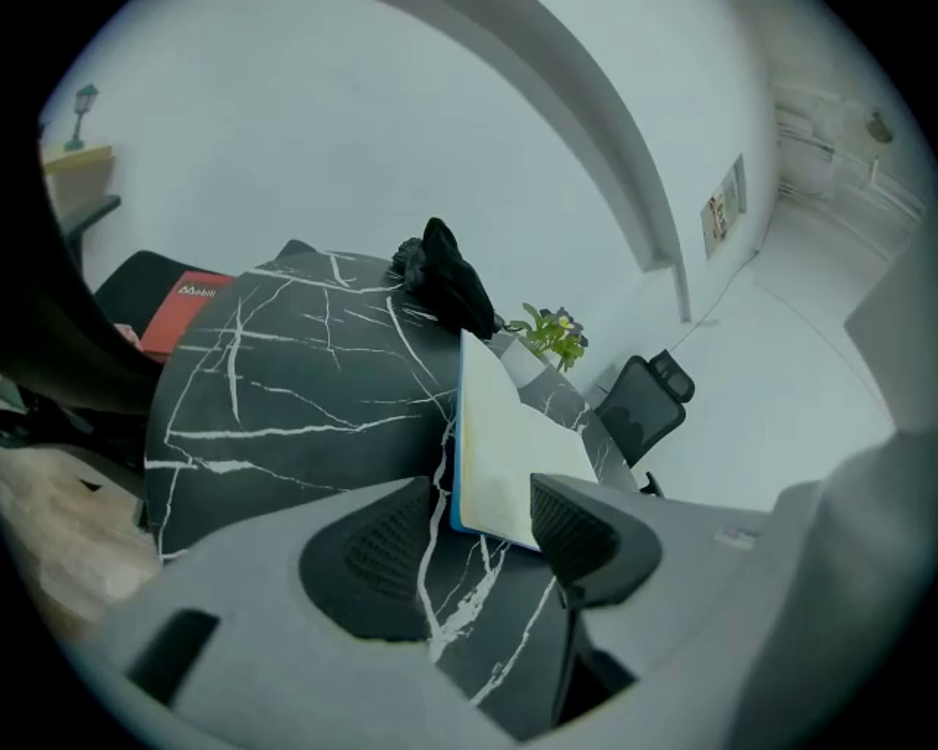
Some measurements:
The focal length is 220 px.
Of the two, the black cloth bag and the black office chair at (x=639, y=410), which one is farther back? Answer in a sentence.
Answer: Comparing how far the black cloth bag and the black office chair at (x=639, y=410) are from the camera, the farther is the black office chair.
